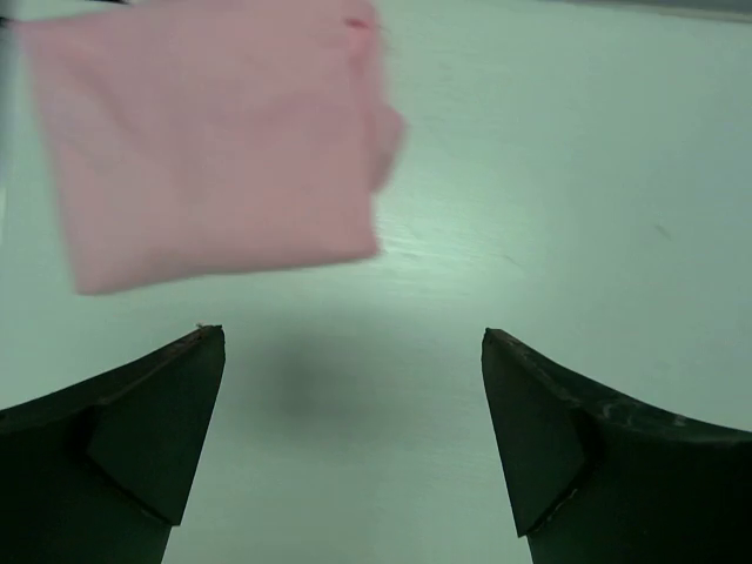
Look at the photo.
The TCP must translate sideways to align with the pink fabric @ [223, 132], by 0.103m to the left.
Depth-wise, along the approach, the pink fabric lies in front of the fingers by 0.223m.
